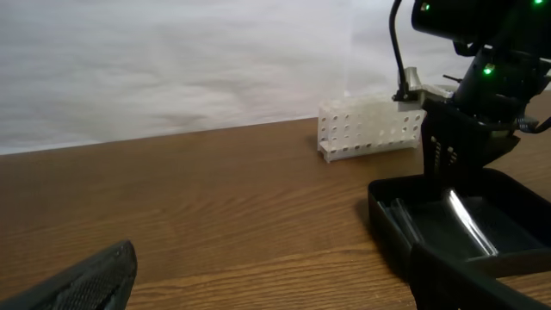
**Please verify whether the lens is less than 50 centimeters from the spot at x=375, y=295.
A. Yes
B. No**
A

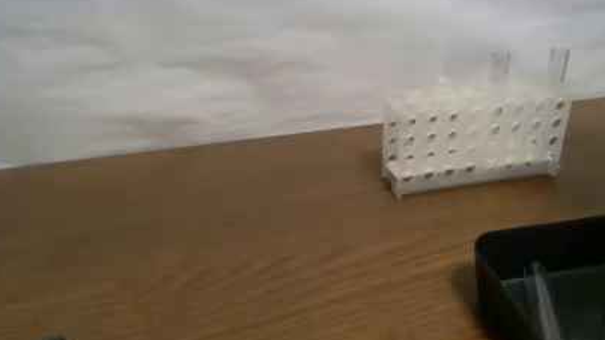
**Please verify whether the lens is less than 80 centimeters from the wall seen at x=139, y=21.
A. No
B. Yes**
B

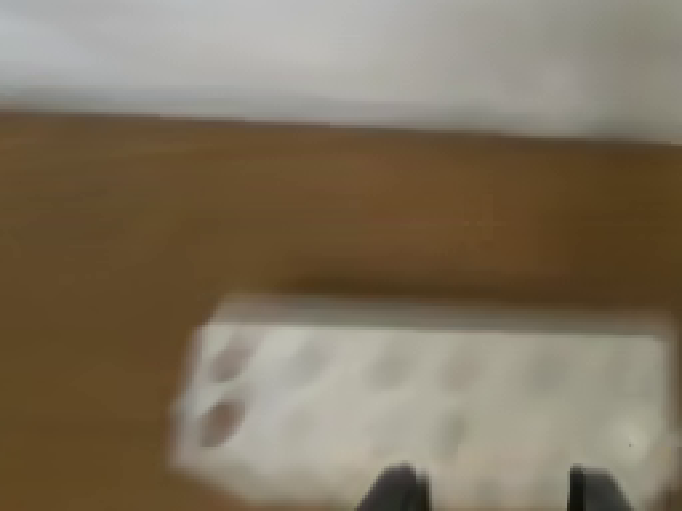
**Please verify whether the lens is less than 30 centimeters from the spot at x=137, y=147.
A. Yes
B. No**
B

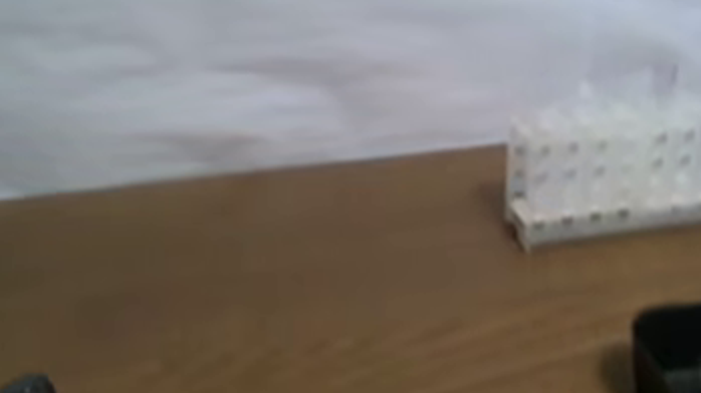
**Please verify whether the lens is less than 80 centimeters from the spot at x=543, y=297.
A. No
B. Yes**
B

